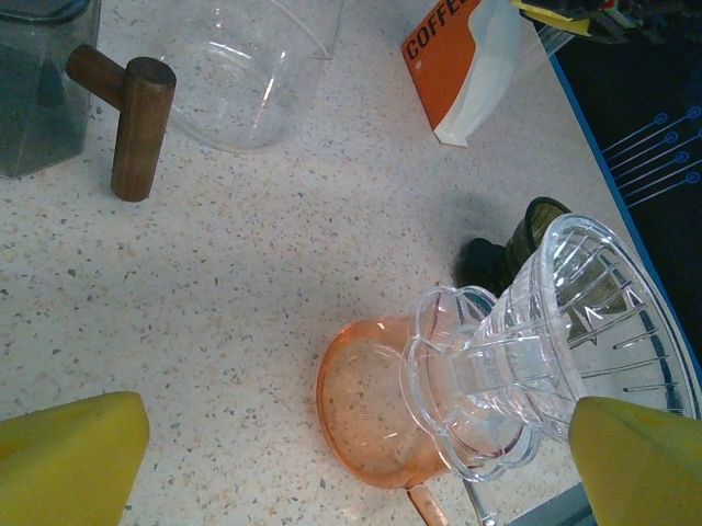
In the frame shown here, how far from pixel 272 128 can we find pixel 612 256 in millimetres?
246

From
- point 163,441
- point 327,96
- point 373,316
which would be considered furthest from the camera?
point 327,96

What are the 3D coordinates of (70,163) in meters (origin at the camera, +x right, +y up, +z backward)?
(-0.155, 0.054, -0.233)

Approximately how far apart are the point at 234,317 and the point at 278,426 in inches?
2.66

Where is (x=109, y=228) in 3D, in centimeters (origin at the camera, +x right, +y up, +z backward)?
(-13.2, 1.8, -23.1)

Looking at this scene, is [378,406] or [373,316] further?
[373,316]

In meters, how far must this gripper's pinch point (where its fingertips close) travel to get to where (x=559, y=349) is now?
0.074

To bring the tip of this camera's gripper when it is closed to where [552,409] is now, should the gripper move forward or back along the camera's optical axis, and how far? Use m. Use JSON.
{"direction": "forward", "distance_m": 0.047}

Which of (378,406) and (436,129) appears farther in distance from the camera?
(436,129)

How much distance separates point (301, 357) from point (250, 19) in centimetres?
29.0

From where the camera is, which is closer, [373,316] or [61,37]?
[61,37]

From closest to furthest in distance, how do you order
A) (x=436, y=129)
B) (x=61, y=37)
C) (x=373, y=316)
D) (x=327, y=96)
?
(x=61, y=37), (x=373, y=316), (x=327, y=96), (x=436, y=129)

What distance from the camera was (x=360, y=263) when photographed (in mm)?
323

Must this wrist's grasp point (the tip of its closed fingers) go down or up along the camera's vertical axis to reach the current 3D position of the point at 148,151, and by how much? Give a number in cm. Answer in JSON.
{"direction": "up", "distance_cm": 8.7}

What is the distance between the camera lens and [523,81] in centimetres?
65.5

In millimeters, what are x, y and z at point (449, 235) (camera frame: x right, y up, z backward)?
(91, 25, -398)

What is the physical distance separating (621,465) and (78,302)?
22.7 centimetres

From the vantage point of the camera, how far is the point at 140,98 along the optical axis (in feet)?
0.573

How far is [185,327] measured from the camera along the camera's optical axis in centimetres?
23.4

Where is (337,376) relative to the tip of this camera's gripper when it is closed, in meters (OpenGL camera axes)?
(-0.010, -0.037, -0.174)

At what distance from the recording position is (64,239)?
8.54 inches

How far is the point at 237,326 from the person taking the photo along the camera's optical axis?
0.251 meters

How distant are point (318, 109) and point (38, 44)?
232 millimetres

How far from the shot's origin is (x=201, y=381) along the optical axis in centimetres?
22.7

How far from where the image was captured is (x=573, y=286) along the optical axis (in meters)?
0.191

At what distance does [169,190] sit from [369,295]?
15.3cm

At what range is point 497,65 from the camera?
0.412 m
